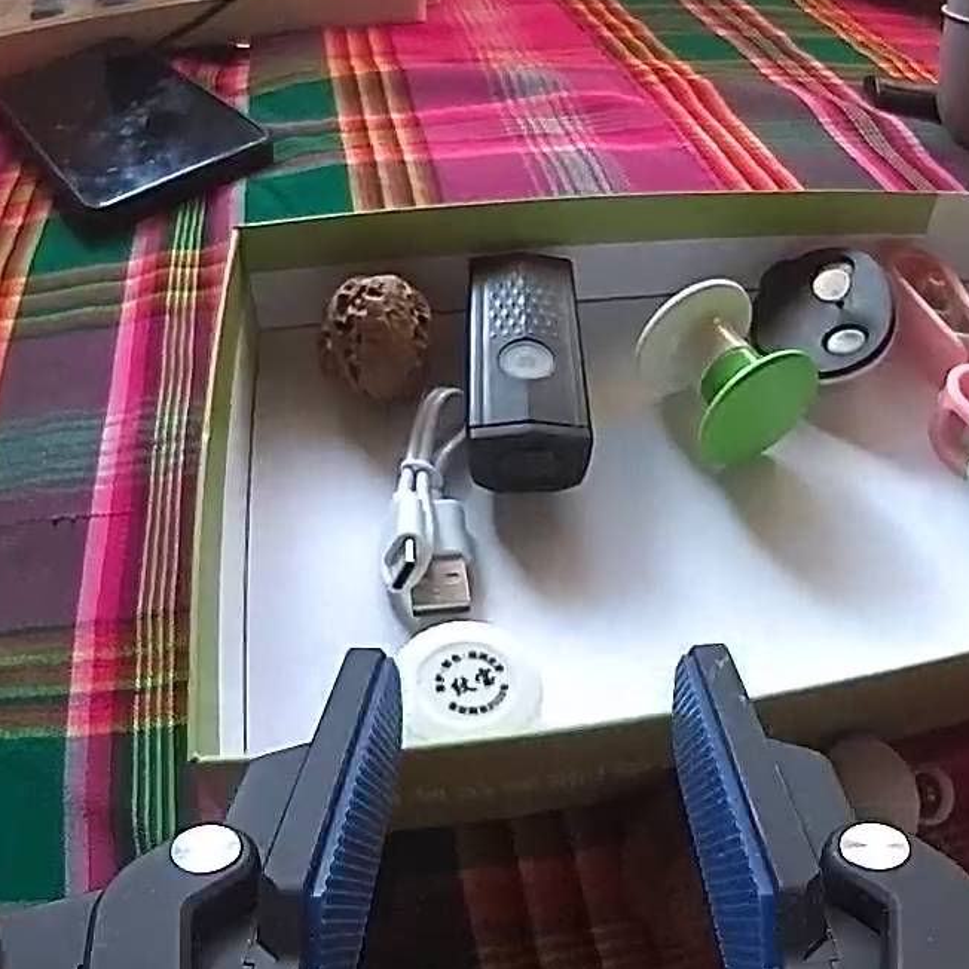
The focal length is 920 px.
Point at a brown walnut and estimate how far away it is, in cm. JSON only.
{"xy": [373, 333], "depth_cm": 20.9}
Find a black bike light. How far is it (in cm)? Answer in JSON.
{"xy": [525, 370], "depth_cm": 20.4}
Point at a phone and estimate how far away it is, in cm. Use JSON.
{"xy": [135, 122], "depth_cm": 31.7}
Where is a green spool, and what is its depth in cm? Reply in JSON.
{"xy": [730, 382], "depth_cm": 19.5}
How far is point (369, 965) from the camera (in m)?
0.138
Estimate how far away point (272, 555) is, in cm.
19.3
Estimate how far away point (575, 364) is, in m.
0.208
